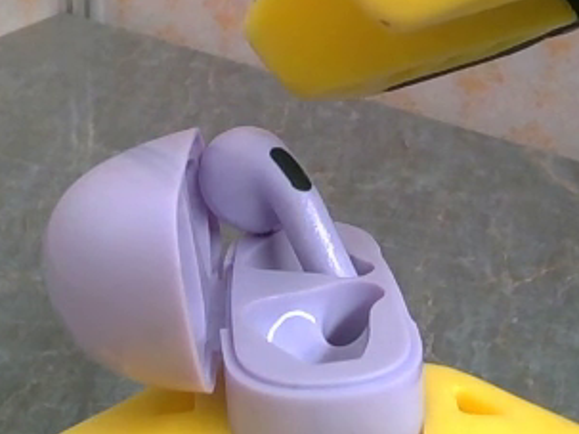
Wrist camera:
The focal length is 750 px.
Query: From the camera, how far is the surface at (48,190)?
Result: Around 22.1 in
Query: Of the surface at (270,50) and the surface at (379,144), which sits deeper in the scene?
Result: The surface at (379,144)
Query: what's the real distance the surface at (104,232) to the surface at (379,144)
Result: Around 23.7 in
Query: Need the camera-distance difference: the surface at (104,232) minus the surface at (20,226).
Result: Around -17.8 in
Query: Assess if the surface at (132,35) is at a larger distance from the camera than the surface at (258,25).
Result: Yes
